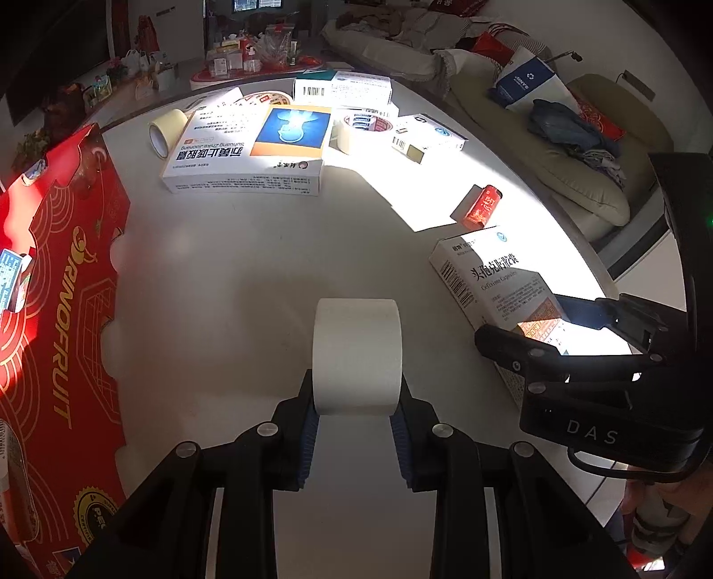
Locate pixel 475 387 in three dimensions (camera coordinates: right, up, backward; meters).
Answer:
(0.071, -0.046, -0.142)

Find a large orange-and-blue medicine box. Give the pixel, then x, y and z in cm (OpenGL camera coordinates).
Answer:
(249,151), at (-7.3, 11.2, -16.3)

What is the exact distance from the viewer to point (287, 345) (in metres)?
0.14

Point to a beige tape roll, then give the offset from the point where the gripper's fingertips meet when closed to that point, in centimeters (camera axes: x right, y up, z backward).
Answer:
(162, 129), offset (-17.5, 20.0, -3.6)

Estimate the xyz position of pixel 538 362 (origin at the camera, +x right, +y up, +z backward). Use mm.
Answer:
(84, -25, -101)

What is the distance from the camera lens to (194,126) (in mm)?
161

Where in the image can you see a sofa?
(579, 178)

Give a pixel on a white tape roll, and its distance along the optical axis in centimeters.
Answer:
(356,352), 8.6 centimeters

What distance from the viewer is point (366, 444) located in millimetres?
121

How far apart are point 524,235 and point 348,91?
230mm

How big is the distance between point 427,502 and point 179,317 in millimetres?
170

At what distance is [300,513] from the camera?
10.1cm

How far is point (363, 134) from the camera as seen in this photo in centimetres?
20.0

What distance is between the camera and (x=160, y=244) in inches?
6.37

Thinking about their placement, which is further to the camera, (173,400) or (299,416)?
(173,400)

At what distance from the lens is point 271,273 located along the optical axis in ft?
0.53

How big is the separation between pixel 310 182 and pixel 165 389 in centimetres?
16.3

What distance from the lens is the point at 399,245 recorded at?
185 millimetres

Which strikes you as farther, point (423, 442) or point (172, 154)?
point (172, 154)

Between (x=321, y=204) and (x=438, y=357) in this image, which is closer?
(x=438, y=357)

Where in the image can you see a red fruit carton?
(58, 311)

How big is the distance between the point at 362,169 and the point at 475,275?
146 millimetres
